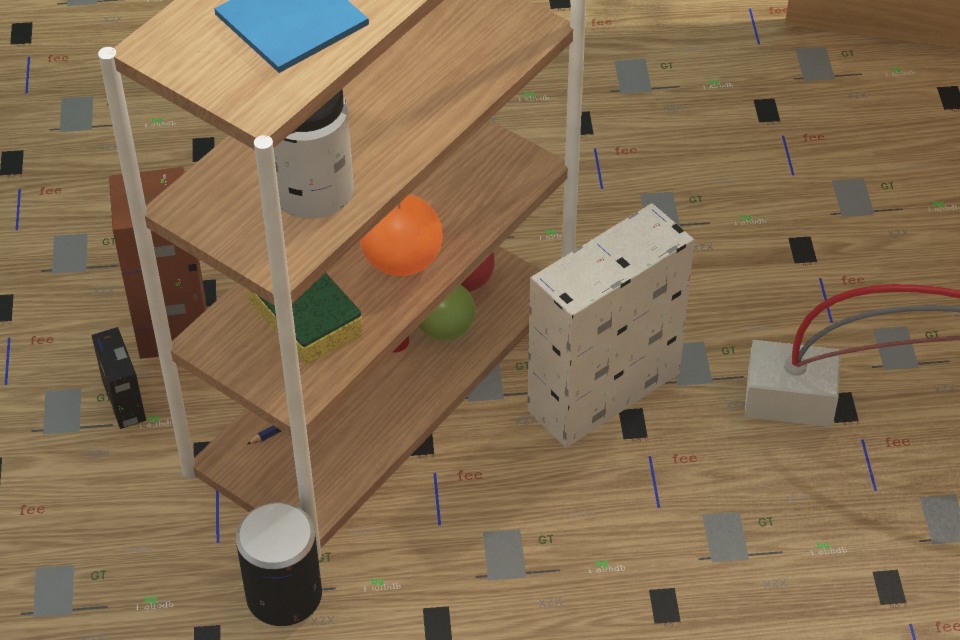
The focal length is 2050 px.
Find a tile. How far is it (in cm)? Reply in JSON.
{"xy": [290, 26], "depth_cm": 165.7}
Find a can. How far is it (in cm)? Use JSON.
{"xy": [279, 564], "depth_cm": 189.4}
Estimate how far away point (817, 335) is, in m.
2.08
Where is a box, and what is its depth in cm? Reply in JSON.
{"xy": [119, 377], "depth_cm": 207.2}
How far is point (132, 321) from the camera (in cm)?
214.0
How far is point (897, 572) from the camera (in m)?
2.01
